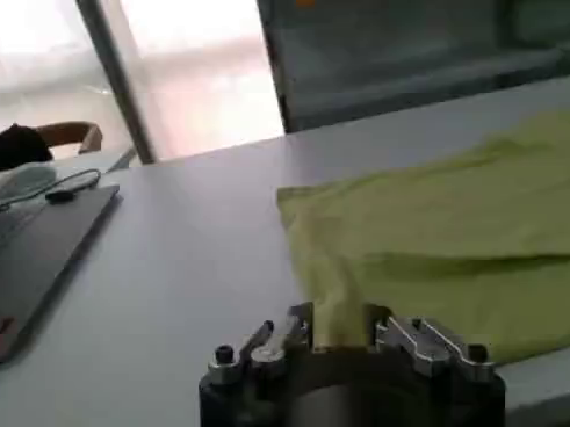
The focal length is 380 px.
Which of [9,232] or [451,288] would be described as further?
[9,232]

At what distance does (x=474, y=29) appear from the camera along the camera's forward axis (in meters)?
1.481

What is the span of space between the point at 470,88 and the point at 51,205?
1.560 meters

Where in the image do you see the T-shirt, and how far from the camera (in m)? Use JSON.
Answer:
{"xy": [500, 222], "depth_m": 0.323}

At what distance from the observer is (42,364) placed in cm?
30.1

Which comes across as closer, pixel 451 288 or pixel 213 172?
pixel 451 288

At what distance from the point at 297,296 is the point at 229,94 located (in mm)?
1615

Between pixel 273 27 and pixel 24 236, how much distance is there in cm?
122.9

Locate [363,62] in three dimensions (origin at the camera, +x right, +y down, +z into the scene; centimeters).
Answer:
(31.9, -60.8, 152.3)

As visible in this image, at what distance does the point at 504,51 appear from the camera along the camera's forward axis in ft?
4.334

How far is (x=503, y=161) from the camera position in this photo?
427 millimetres

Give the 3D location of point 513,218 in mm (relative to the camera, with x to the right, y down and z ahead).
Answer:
(204, 5, 324)

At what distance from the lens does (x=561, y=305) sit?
232 mm

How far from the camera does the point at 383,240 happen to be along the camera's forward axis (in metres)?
0.340

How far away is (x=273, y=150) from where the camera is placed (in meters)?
0.649

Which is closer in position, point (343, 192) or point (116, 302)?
point (116, 302)

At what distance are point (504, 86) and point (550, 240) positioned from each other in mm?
1529

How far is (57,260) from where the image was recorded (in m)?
0.429
